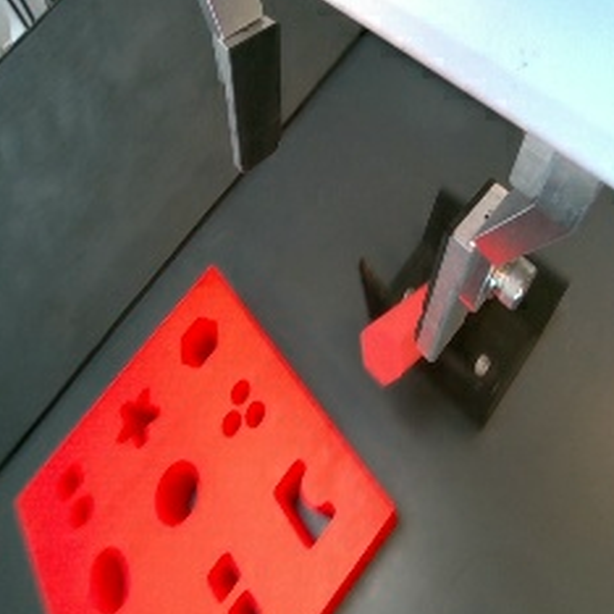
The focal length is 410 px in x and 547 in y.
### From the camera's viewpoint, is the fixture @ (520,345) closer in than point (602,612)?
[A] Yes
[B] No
[B] No

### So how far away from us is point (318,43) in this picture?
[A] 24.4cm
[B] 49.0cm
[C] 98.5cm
[B] 49.0cm

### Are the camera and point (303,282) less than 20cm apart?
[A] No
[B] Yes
[A] No

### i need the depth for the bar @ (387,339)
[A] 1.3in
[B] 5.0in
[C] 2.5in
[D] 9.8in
[D] 9.8in

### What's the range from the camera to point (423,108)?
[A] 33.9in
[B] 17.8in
[B] 17.8in

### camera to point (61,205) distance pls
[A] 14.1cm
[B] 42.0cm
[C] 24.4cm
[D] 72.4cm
[B] 42.0cm

